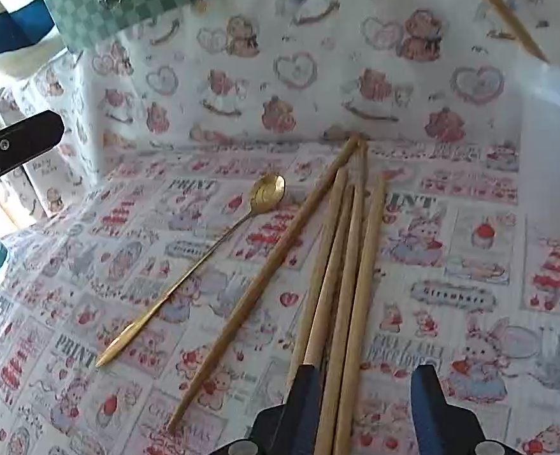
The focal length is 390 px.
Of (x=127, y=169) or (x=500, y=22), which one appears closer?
(x=500, y=22)

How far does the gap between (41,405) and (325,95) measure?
11.89 inches

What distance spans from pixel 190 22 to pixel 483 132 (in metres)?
0.242

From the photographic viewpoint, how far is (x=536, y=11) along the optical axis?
0.172m

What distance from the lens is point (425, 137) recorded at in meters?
0.276

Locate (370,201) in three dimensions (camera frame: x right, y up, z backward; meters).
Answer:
(0.058, 0.018, -0.250)

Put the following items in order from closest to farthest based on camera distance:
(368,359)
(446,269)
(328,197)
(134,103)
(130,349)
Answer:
(368,359) < (446,269) < (130,349) < (328,197) < (134,103)

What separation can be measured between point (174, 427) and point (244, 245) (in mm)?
123

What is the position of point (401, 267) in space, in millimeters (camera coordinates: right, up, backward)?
(65, -22, -204)

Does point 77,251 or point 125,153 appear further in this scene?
point 125,153

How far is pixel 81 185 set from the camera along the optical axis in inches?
20.73

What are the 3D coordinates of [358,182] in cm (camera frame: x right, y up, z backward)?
(5.3, 3.1, -26.2)

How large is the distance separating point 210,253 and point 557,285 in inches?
8.35

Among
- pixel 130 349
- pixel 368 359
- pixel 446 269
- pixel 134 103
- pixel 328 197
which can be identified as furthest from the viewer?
pixel 134 103

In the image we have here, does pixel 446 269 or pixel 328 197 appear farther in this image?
pixel 328 197

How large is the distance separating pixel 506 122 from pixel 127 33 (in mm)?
320

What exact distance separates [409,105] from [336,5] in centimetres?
9.0

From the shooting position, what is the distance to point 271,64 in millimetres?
285

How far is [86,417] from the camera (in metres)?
0.196

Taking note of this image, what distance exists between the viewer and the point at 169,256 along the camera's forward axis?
0.898 ft

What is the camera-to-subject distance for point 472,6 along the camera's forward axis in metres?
0.190

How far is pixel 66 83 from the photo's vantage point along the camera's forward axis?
38.2 cm

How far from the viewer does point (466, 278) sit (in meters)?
0.185
